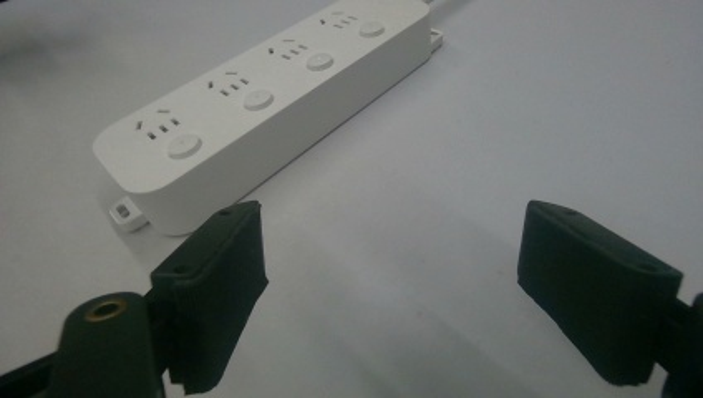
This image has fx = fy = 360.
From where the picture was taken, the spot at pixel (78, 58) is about 0.316 metres away.
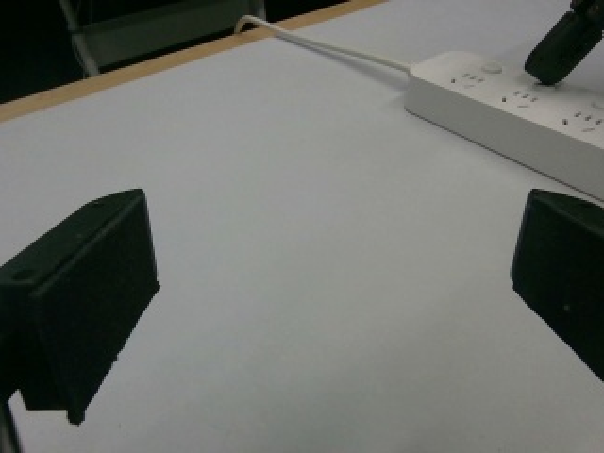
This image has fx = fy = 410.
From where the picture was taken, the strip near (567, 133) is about 0.244 metres away.
